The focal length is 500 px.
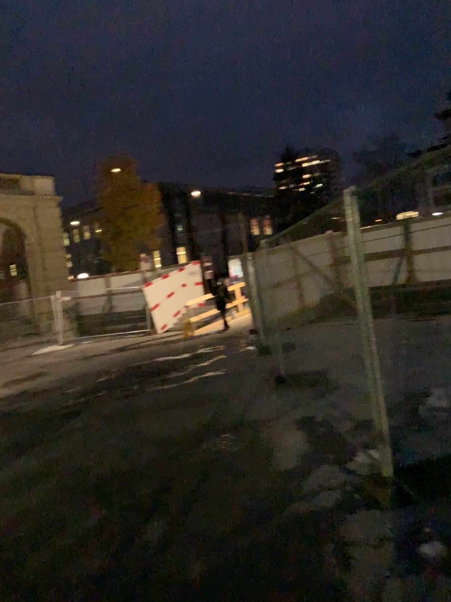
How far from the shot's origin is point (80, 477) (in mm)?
4332

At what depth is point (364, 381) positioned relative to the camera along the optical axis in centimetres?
349

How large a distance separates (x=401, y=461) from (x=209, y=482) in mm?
1501

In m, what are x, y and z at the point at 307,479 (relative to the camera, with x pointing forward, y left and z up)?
(3.61, -0.60, -1.34)

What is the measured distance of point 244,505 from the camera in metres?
3.38

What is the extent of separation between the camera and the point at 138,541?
3.08 m

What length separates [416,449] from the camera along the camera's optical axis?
281 cm

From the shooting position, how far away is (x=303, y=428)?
4734 mm

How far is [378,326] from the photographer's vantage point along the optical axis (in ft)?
10.2

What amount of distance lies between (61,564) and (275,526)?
1.29 meters

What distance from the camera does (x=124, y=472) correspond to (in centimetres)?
430

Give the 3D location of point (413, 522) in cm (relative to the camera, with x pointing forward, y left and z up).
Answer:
(283, -107, -129)

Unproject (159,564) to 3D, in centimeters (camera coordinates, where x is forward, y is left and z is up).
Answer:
(279, 36, -151)

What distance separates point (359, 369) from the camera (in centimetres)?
372
